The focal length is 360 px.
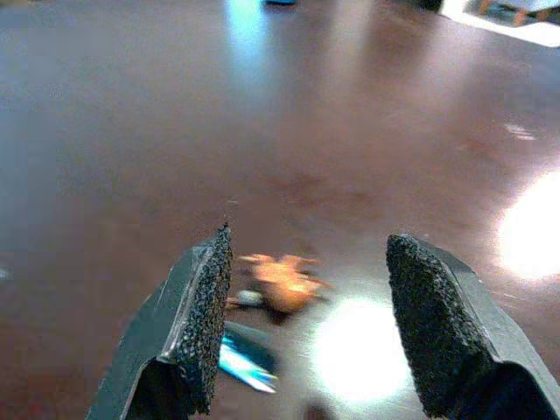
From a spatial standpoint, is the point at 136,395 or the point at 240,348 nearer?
the point at 136,395

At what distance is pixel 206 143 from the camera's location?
27.7 cm

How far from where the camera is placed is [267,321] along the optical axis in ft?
0.53

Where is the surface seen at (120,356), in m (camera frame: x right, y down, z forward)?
(-0.030, 0.029, 0.068)

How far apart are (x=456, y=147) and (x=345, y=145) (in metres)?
0.09

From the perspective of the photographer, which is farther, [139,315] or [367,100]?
[367,100]

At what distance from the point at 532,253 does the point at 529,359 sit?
0.16 meters

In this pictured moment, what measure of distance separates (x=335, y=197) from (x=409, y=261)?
13.5cm

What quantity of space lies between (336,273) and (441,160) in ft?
0.49

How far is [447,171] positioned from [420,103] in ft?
0.42

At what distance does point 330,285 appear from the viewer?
0.18 m

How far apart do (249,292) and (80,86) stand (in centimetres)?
30.1

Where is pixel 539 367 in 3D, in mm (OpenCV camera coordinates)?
(47, 29, 64)

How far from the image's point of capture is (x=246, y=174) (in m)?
0.25

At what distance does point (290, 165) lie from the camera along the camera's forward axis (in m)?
0.26

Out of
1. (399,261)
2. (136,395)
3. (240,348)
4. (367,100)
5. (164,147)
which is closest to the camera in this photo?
(136,395)

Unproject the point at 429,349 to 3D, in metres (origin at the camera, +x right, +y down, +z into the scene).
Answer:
(0.035, 0.034, 0.083)

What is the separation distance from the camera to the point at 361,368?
0.15 meters

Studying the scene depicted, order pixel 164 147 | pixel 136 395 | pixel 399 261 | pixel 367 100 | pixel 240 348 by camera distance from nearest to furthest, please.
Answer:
pixel 136 395 < pixel 399 261 < pixel 240 348 < pixel 164 147 < pixel 367 100

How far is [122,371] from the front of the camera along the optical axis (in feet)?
0.21

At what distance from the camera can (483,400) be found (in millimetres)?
69

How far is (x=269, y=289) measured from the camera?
0.17 metres

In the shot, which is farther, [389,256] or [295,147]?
[295,147]
